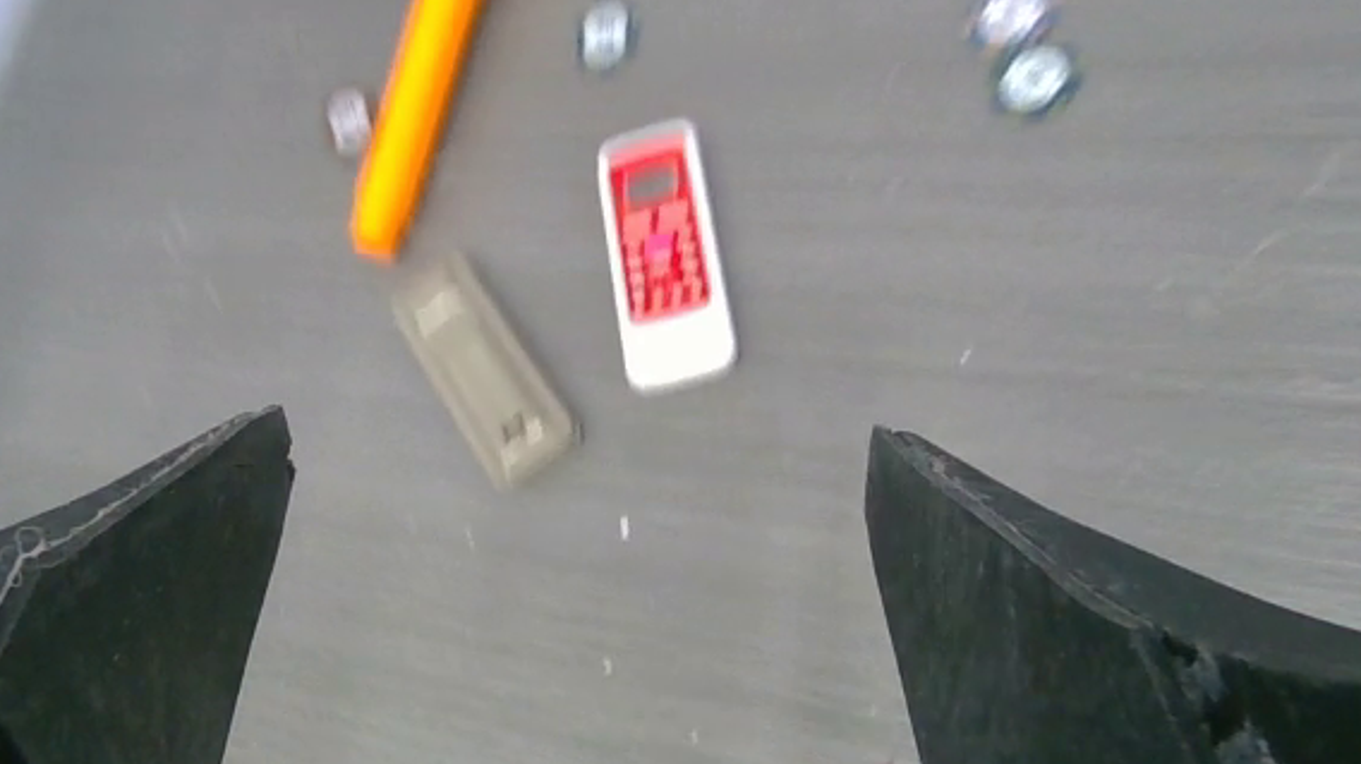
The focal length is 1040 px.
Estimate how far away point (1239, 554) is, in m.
0.391
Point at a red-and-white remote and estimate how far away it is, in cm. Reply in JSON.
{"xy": [674, 319], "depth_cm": 48.4}
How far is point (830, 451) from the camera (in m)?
0.456
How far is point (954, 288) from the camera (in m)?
0.461
